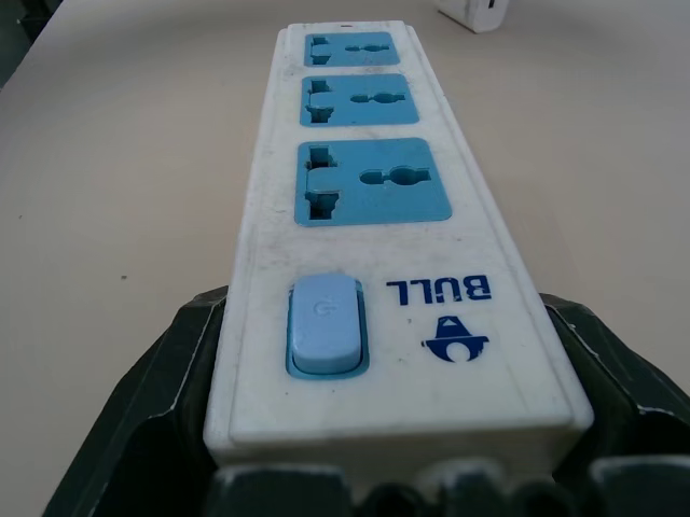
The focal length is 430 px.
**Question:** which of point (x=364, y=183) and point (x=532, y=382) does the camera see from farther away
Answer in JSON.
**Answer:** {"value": "point (x=364, y=183)"}

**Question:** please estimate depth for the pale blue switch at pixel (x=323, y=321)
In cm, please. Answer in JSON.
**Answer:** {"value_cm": 6.6}

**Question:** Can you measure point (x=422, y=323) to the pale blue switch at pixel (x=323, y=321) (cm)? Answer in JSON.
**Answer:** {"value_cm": 1.6}

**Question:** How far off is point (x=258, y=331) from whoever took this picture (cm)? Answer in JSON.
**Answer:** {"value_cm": 6.8}

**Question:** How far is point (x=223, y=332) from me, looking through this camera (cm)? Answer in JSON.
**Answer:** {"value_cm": 6.8}

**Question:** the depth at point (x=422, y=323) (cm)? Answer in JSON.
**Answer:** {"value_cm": 6.8}

